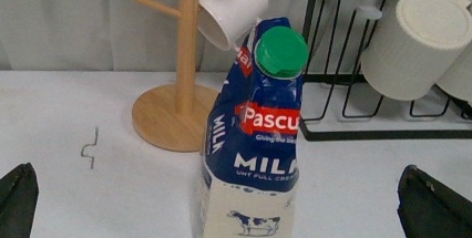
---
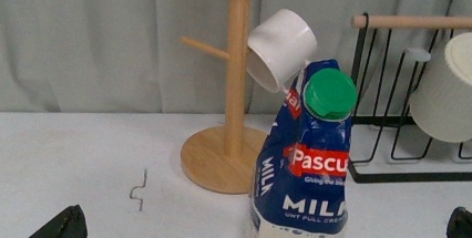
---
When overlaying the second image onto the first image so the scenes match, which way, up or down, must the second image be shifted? up
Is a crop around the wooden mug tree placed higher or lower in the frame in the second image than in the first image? lower
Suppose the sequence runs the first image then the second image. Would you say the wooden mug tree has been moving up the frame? no
